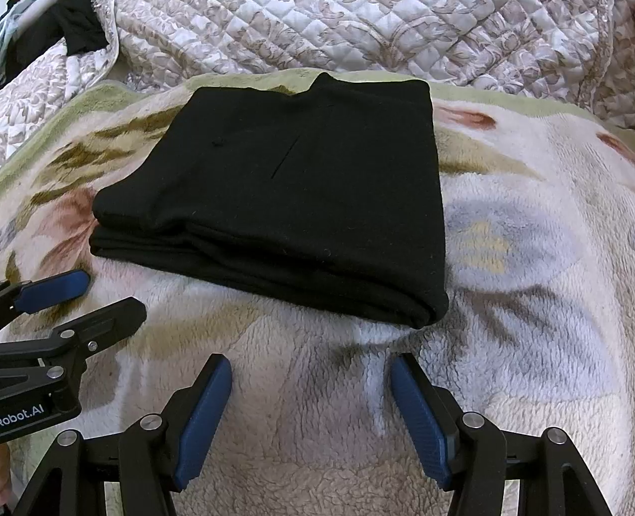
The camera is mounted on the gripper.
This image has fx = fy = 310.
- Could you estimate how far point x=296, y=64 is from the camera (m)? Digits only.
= 0.362
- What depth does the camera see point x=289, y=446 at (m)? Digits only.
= 0.095
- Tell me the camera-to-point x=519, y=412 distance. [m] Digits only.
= 0.088
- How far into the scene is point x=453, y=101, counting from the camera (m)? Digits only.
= 0.258
